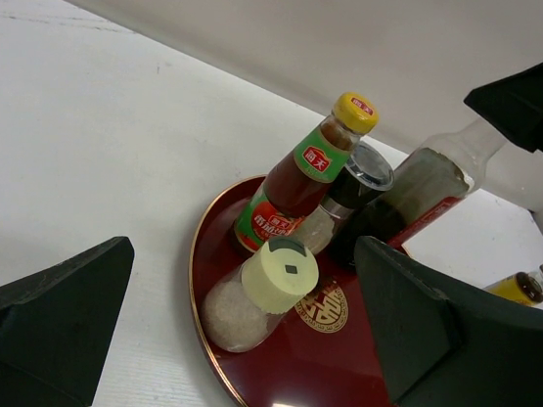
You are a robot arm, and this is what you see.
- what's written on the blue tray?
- the tray is dark red, not blue
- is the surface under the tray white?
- yes, the surface under it is white.
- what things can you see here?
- there's a round tray holding a sauce bottle, a shaker, a dark-lidded jar and a clear glass bottle with dark liquid, plus black gripper parts at the edges.
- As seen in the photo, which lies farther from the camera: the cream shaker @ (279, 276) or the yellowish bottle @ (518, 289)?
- the yellowish bottle
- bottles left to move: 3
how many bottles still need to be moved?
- there are 3 bottles left to move.
